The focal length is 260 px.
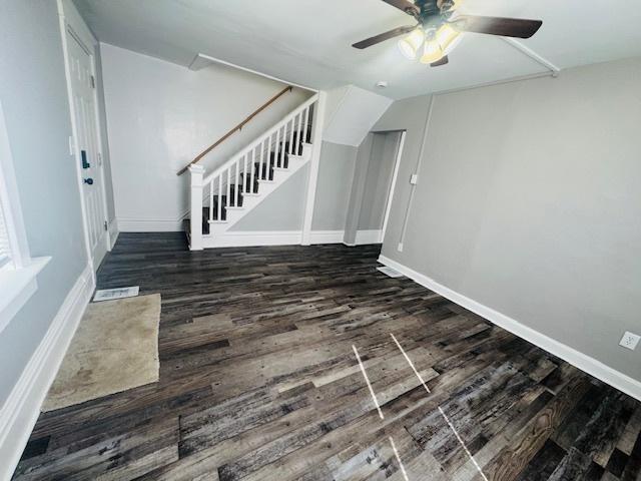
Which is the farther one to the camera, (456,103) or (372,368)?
(456,103)

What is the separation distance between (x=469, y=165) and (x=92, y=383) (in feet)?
11.8

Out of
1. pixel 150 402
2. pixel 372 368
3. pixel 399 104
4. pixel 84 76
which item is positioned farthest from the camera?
pixel 399 104

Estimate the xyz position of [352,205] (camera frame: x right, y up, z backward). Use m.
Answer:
(0.55, 0.60, -4.51)

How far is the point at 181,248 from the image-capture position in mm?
3564

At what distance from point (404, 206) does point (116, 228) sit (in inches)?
161

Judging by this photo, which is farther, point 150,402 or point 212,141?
point 212,141

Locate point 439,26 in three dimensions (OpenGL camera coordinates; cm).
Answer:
(67, 121, -148)

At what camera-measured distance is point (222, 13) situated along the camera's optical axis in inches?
80.6

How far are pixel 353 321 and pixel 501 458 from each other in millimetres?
1274

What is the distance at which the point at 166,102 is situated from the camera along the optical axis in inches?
147

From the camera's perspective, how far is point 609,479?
1289 mm

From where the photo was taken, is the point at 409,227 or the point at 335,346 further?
the point at 409,227

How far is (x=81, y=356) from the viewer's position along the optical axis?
1.64 m

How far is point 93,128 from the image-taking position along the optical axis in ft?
9.27

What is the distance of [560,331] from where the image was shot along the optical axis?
7.30 feet

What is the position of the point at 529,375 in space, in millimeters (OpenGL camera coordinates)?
(1560, -1006, -1949)

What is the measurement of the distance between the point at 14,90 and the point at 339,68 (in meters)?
2.55

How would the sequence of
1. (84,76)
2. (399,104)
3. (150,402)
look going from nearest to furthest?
1. (150,402)
2. (84,76)
3. (399,104)

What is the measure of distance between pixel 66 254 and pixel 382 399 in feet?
7.69

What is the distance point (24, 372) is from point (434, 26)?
8.99 ft

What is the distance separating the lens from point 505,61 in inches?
85.1

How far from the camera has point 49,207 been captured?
5.22 feet
